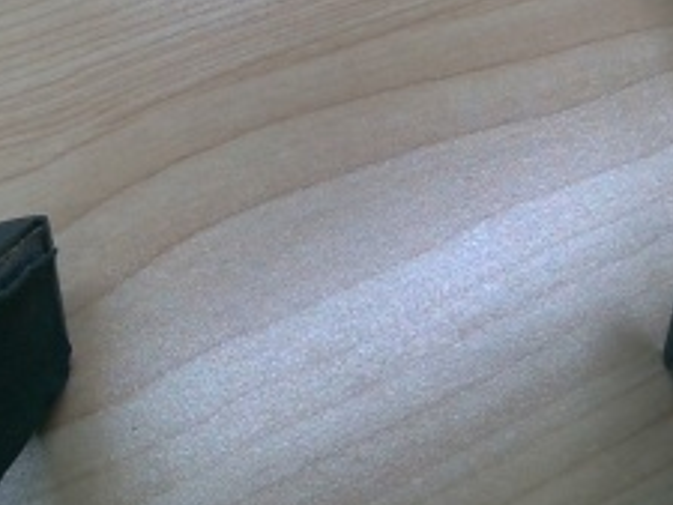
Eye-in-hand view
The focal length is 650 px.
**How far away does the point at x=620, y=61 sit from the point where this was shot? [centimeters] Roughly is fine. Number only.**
12

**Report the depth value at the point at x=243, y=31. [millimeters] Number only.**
124

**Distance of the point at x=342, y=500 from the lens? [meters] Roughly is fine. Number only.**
0.09

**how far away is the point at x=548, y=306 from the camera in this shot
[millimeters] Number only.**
105

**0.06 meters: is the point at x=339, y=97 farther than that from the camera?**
yes

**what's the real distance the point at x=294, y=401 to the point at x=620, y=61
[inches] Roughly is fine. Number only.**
3

